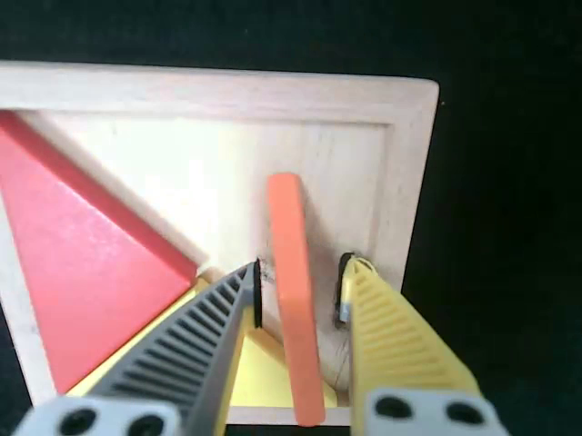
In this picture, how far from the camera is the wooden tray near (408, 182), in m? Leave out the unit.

0.132

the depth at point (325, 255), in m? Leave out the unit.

0.147

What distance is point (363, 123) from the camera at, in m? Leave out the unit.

0.127

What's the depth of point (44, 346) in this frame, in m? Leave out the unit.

0.145

